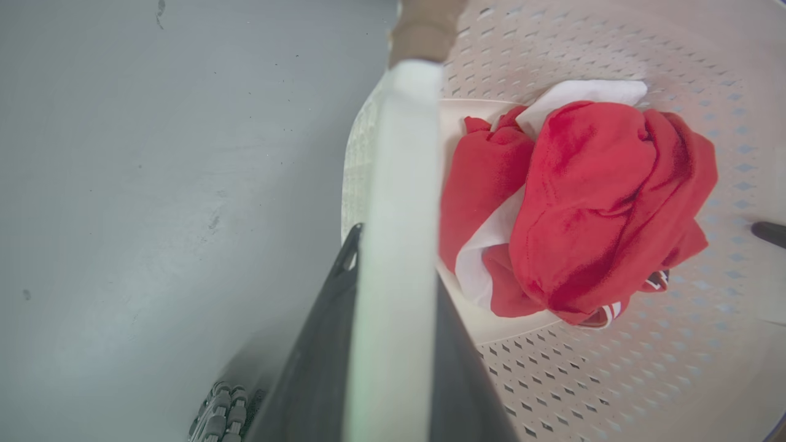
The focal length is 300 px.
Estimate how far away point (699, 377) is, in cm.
20.5
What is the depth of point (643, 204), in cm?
17.5
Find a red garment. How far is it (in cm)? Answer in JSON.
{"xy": [621, 178], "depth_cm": 17.4}
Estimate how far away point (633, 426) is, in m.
0.18
